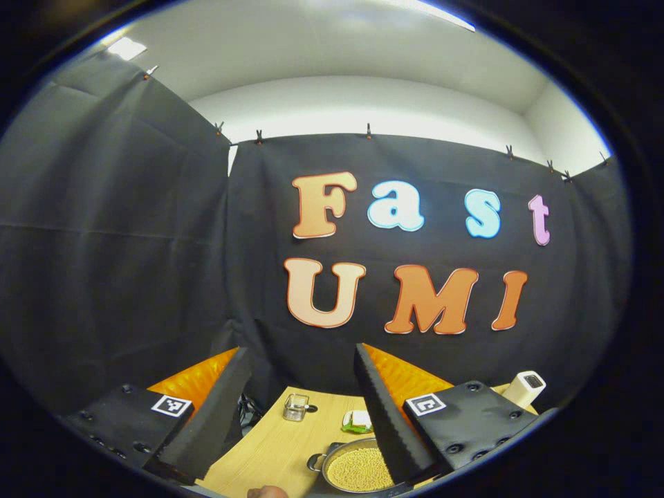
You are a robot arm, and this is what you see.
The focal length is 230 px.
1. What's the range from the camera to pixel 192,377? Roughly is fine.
About 8 centimeters
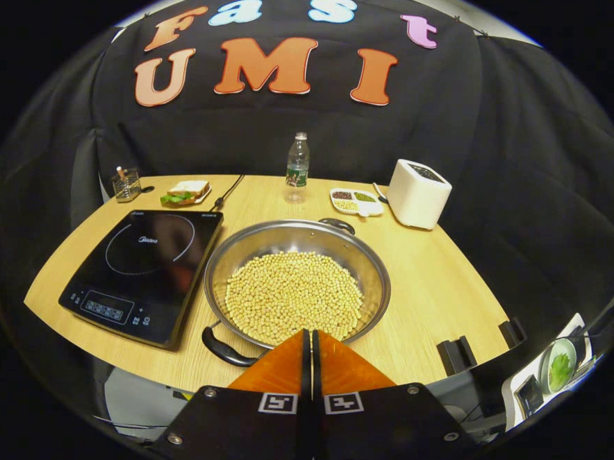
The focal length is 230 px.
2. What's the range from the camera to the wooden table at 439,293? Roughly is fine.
About 37 centimeters
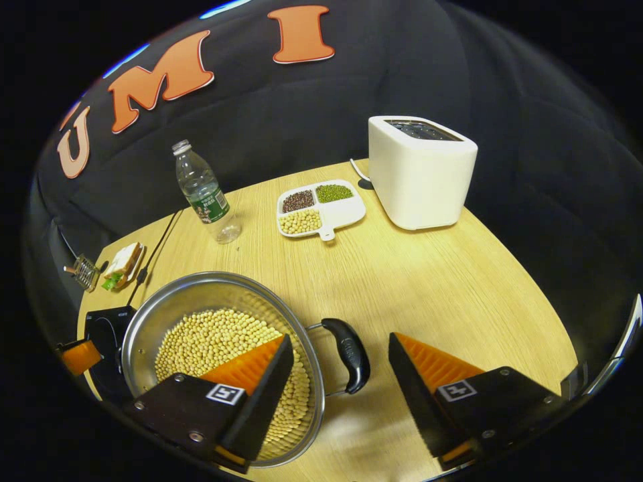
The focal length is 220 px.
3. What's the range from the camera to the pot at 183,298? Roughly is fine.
About 23 centimeters
